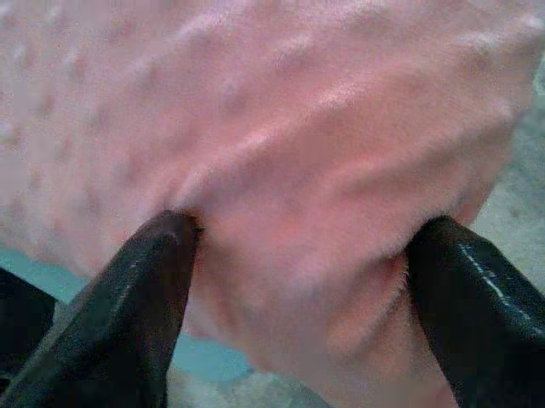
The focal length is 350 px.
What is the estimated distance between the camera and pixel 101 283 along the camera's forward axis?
0.209 feet

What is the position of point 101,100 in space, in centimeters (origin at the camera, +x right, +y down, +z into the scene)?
(-5.4, -3.2, 10.6)

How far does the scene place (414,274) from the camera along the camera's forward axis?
8.6cm

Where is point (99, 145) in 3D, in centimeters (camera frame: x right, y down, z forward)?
(-5.6, -1.8, 10.8)

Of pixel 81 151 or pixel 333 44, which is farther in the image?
pixel 81 151

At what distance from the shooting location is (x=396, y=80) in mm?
77

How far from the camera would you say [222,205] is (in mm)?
90

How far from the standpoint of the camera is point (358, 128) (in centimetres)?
7.8

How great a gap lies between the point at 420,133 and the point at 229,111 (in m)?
0.047

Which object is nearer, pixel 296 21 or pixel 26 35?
pixel 296 21

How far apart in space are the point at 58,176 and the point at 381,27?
0.113 metres

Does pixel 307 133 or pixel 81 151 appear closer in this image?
pixel 307 133

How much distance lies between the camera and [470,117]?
80mm

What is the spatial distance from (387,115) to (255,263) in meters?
0.048

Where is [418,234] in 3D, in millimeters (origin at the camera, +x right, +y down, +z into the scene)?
(35, 8, 84)

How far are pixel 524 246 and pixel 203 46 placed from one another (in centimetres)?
44.2

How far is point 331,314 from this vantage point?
86mm

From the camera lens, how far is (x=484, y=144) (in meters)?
0.083

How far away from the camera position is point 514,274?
66 mm
